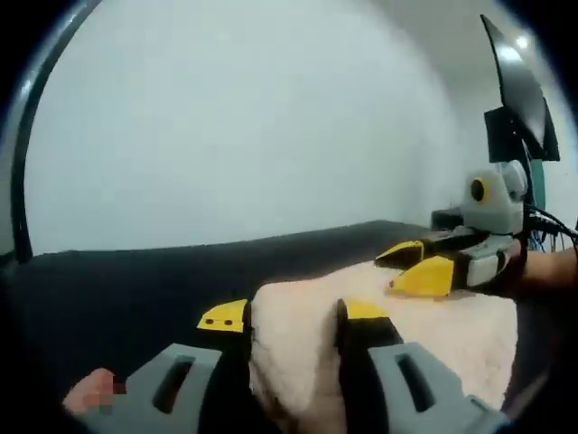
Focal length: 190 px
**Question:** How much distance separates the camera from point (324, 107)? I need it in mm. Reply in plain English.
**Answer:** The depth of point (324, 107) is 495 millimetres.

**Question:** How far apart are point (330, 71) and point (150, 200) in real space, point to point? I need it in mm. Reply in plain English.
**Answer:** A string stretched from point (330, 71) to point (150, 200) would measure 621 millimetres.

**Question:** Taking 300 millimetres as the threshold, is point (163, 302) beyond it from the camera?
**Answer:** no

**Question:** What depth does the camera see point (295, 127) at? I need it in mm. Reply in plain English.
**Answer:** The estimated depth of point (295, 127) from the camera is 464 millimetres.

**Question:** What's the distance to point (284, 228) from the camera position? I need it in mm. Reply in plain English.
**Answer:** The z-distance from the camera to point (284, 228) is 496 millimetres.

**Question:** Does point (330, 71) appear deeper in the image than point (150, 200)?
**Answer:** yes

